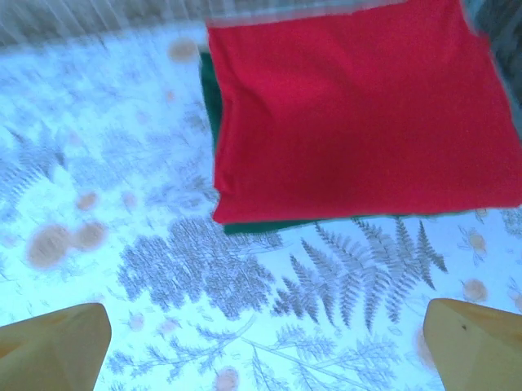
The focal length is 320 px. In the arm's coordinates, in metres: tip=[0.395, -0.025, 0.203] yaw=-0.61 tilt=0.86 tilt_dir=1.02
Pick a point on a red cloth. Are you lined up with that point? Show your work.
Red cloth: at (370, 112)
Where the gripper would land if it went straight down: (283, 330)
Offset right in the image ≈ 0.080 m
Offset up in the image ≈ 0.162 m
Image right, in the arm's axes = (cos(yaw), sin(yaw)) = (cos(-0.61), sin(-0.61)) = (0.820, -0.573)
Image up, in the arm's axes = (-sin(yaw), cos(yaw)) = (0.573, 0.820)
Move = offset right × image right + offset up × image up = 0.080 × (0.820, -0.573) + 0.162 × (0.573, 0.820) = (0.158, 0.087) m
Goal = tip + move = (0.395, -0.025) + (0.158, 0.087) = (0.553, 0.062) m
Length of the move = √(0.158² + 0.087²) = 0.180 m
Lined up (within 0.02 m)? 0.180 ≥ 0.02, so no
